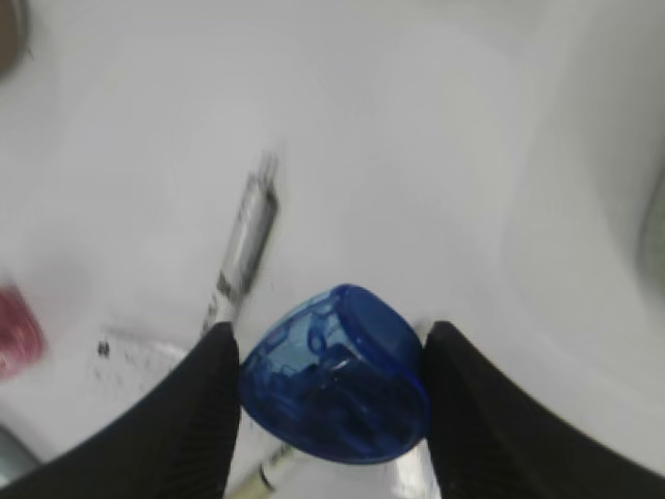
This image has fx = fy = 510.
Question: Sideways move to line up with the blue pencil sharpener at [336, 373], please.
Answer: 0.1 cm right

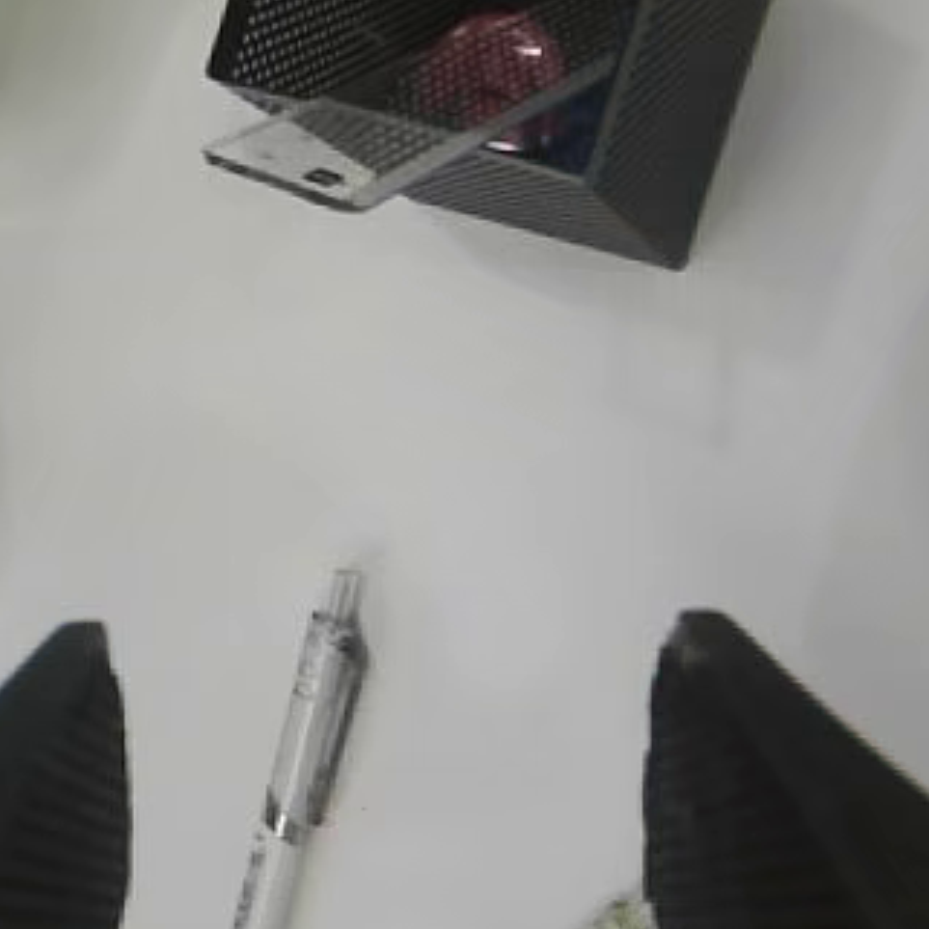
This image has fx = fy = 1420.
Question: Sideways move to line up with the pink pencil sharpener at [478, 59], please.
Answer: 2.6 cm right

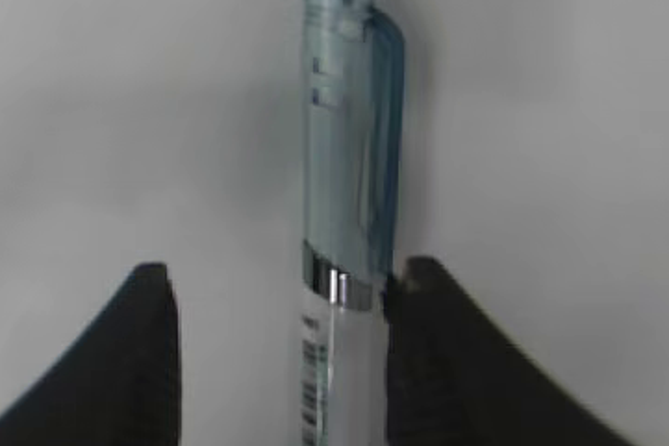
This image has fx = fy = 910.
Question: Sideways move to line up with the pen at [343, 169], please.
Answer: 1.1 cm right

